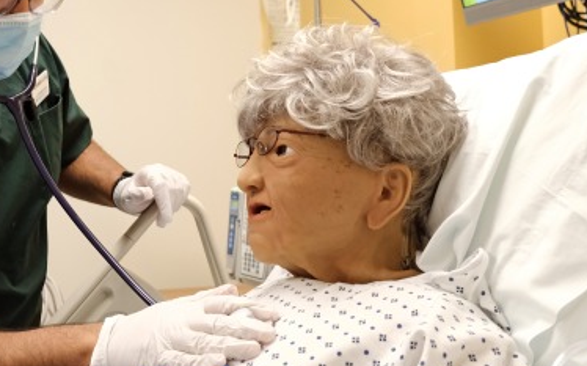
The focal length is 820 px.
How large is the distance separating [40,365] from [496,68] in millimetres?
843

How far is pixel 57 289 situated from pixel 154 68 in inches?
36.9

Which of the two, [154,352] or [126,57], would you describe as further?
[126,57]

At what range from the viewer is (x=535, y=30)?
261 cm

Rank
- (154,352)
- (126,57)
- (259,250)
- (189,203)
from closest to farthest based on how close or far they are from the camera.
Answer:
(154,352) → (259,250) → (189,203) → (126,57)

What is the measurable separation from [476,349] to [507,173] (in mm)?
326

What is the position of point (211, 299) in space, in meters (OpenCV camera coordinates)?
(-0.11, 0.15, 1.09)

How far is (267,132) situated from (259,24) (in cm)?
226

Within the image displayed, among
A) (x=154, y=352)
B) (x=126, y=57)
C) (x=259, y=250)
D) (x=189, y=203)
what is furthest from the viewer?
(x=126, y=57)

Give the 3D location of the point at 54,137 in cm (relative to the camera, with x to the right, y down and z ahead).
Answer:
(-52, -10, 174)

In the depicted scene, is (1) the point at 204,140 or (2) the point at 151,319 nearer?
(2) the point at 151,319

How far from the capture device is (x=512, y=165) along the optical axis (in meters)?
1.23

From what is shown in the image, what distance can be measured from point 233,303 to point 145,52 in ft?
7.51

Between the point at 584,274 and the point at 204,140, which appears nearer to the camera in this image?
the point at 584,274

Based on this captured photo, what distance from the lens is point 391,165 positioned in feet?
3.97

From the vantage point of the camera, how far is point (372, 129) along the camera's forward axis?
1178 mm

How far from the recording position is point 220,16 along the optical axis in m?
3.34

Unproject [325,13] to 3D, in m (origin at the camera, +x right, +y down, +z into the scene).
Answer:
(0.13, -0.70, 3.35)

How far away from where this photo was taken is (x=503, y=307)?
3.88 ft

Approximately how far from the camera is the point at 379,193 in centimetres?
122

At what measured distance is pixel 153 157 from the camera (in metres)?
3.21

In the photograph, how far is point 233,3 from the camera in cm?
336

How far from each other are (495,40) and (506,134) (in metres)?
1.41
